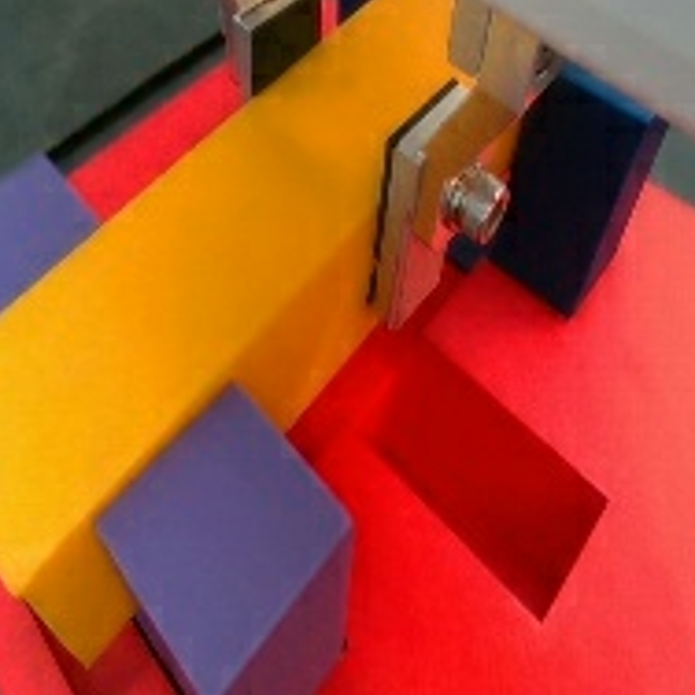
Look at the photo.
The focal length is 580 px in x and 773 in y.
Which one's nearer, the spot at pixel 212,645 or the spot at pixel 304,20? Tell me briefly.
The spot at pixel 212,645 is the nearer one.
What depth does the camera see the spot at pixel 9,27 at? No need to be exact. Tell me briefly.
The camera is 29 centimeters from the spot at pixel 9,27.
please estimate depth for the spot at pixel 227,97
No need to be exact. Tell me briefly.
Close to 24 centimeters.
